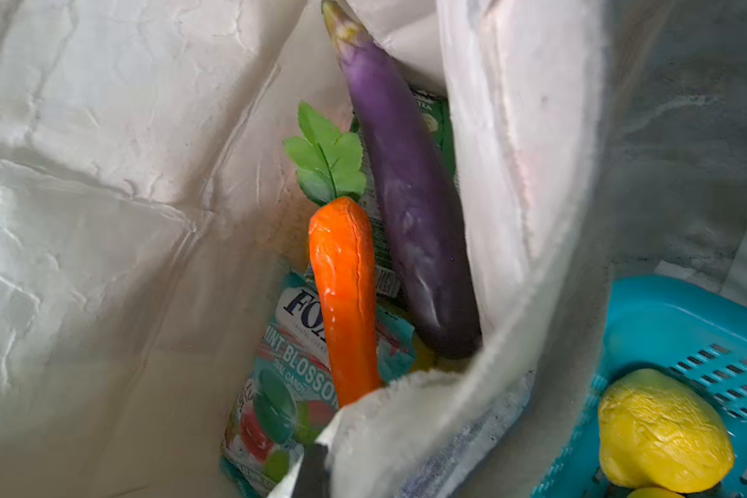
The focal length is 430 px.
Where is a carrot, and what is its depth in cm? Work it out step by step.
Location: (354, 266)
Opposite edges: (321, 304), (375, 297)
Size in pixels = √((375 − 321)² + (304 − 297)²) = 54 px
Actual size ≈ 3.0 cm
Depth = focal length × actual size ÷ size in pixels = 430 × 3.0 ÷ 54 = 23.9 cm
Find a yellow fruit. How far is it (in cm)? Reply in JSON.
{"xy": [668, 448], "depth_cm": 21.1}
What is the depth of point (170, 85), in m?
0.211
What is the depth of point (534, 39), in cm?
6.7
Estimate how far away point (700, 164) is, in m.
0.278
